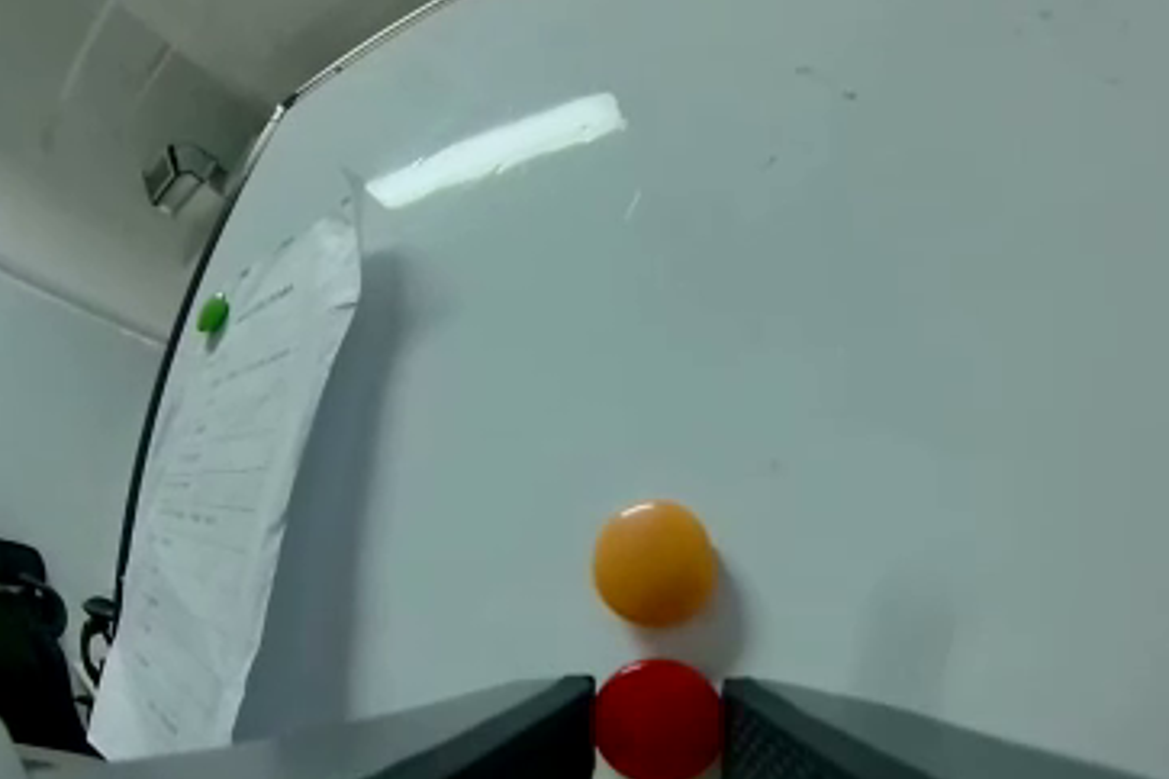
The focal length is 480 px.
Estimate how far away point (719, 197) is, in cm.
14.2
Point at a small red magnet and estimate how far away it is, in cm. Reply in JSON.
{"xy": [658, 725], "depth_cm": 10.3}
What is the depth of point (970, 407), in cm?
10.2
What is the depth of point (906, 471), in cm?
10.4
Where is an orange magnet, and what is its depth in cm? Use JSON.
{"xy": [658, 558], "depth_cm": 10.6}
